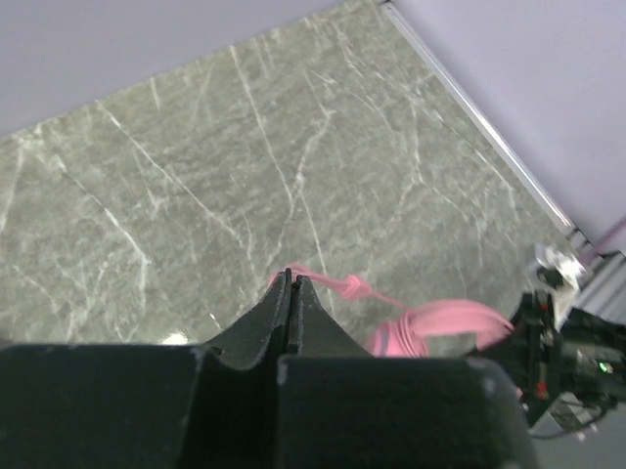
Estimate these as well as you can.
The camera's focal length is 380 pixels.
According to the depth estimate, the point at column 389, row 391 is 3.1 cm from the camera.
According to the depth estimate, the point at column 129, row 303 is 51.5 cm from the camera.
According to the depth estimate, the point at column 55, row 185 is 53.8 cm from the camera.
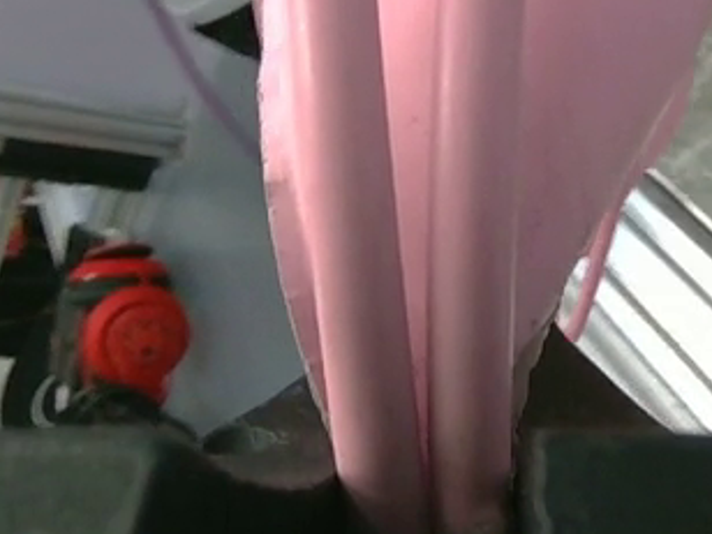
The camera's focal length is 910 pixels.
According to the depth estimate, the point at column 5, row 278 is 151.2 cm from the camera.
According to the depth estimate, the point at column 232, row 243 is 81.8 cm from the camera.
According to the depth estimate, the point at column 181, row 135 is 92.7 cm from the camera.
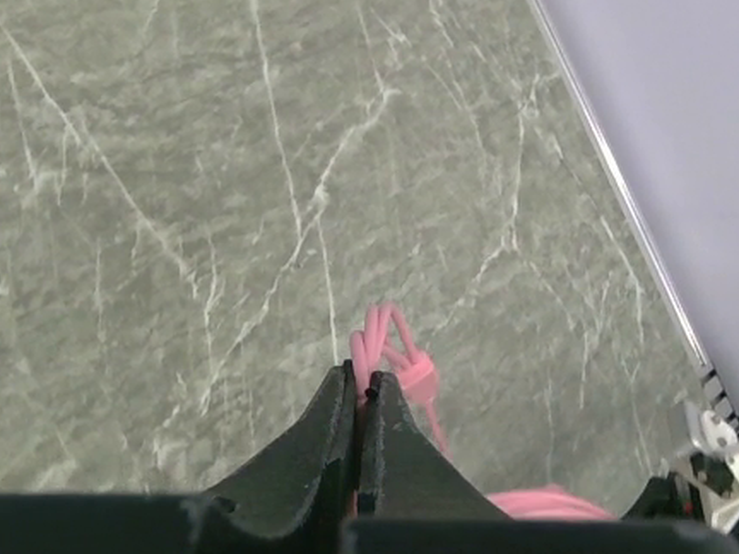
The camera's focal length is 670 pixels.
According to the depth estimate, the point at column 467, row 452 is 60.3 cm from the camera.
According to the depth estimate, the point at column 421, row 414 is 58.4 cm from the camera.
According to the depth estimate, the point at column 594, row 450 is 67.1 cm from the camera.
